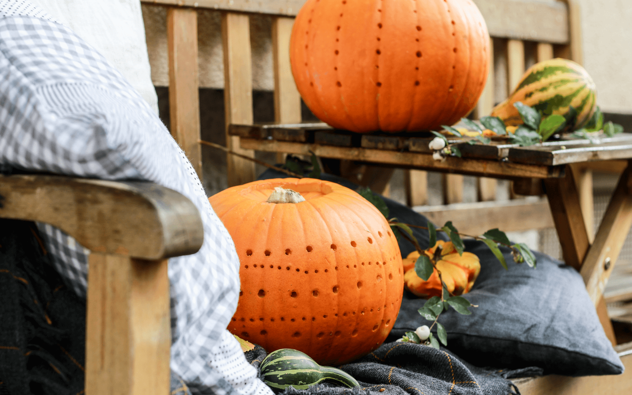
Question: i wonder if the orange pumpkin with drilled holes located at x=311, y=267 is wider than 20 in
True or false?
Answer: False.

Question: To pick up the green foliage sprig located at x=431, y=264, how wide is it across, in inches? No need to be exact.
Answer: 8 in.

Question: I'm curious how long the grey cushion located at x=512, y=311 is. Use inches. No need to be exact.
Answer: 21 in.

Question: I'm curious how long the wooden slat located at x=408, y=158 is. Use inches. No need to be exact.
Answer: 17 in.

